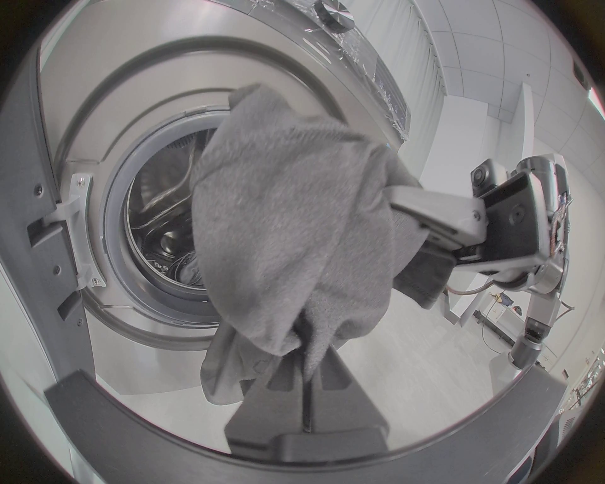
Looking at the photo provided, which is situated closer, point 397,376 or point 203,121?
point 203,121

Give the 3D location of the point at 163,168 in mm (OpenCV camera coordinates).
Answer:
(-338, -179, 302)

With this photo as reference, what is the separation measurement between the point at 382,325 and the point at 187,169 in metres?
1.18

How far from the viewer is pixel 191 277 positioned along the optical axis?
0.33 m

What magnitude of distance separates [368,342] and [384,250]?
886 millimetres

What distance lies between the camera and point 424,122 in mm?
1316

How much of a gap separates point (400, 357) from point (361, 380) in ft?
1.06

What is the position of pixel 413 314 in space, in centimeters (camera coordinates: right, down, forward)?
(93.6, 61.0, 113.2)

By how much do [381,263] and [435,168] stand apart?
2.61m

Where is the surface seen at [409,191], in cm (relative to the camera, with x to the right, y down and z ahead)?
(6.3, -2.9, 8.3)

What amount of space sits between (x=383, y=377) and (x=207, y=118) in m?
0.94

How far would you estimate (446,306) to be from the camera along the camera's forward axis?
144.8cm

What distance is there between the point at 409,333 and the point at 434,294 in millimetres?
1115

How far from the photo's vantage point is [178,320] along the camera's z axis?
20.1 cm

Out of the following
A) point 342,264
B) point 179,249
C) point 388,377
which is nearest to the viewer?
point 342,264

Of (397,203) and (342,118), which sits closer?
(397,203)

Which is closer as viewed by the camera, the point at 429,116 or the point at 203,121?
the point at 203,121

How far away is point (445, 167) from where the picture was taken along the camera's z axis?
1615 millimetres

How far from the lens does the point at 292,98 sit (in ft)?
0.50

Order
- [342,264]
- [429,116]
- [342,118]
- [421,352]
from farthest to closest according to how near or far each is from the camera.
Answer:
[429,116] → [421,352] → [342,118] → [342,264]

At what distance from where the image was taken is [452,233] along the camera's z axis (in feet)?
0.26

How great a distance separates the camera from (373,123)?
0.23m

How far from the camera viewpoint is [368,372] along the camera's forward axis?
0.55 m
